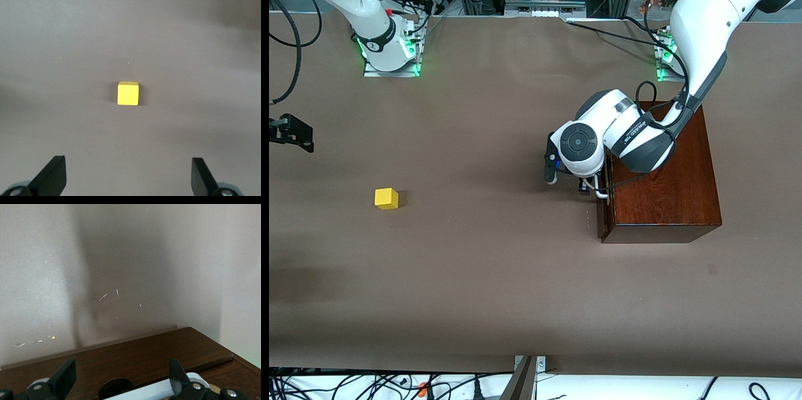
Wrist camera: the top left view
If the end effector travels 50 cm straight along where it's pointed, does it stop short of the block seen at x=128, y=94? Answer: no
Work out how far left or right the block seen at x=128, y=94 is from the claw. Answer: 2.6 cm left
